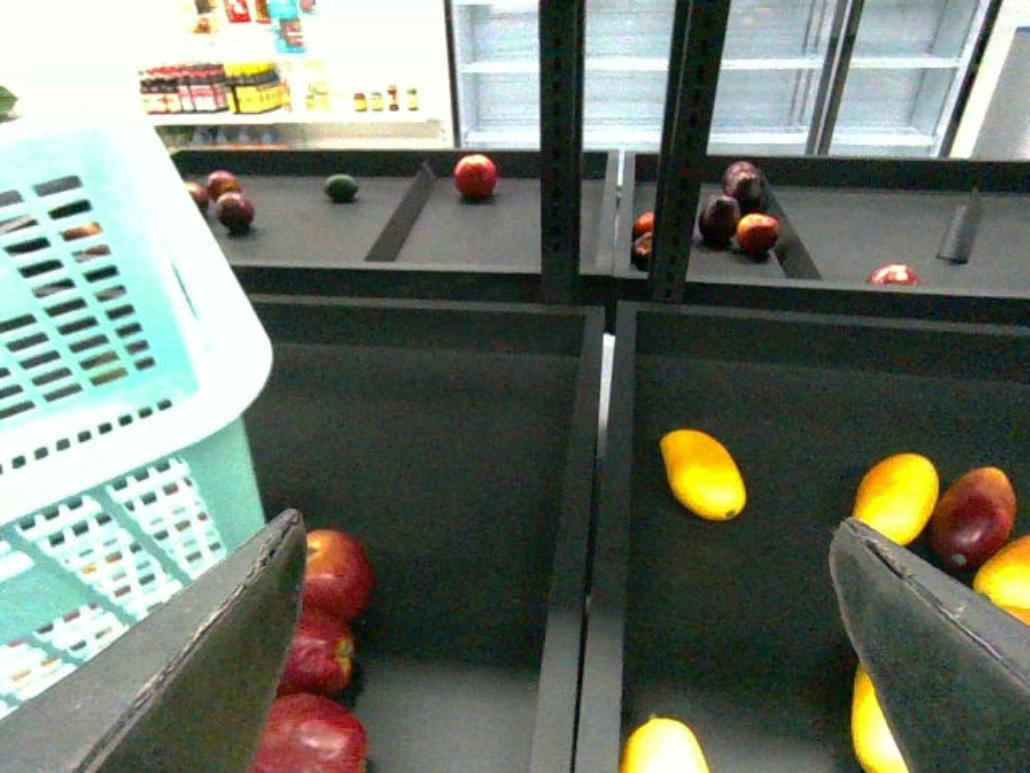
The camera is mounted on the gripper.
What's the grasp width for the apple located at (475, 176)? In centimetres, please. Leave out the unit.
10
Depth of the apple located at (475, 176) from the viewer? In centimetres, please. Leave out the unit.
138
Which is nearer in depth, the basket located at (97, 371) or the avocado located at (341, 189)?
basket
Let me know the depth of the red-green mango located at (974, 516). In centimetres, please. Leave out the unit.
56
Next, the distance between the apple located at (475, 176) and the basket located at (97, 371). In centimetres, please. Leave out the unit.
108
